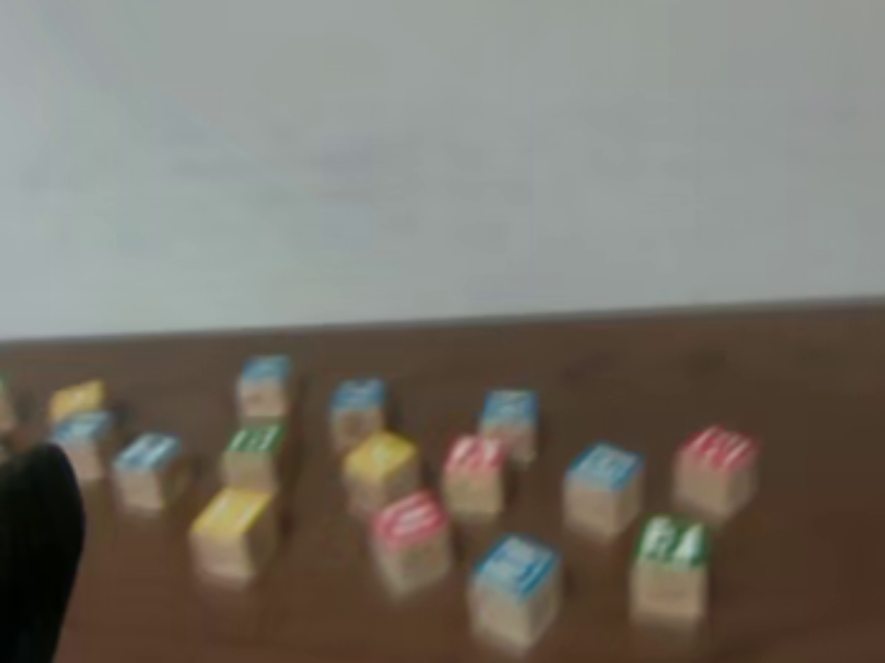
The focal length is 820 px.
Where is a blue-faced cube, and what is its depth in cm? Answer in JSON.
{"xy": [150, 467], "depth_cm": 46.4}
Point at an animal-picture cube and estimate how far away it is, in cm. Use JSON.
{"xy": [717, 460], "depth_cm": 42.3}
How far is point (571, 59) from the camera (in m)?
0.594
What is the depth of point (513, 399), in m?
0.492
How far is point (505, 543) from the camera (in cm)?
38.0
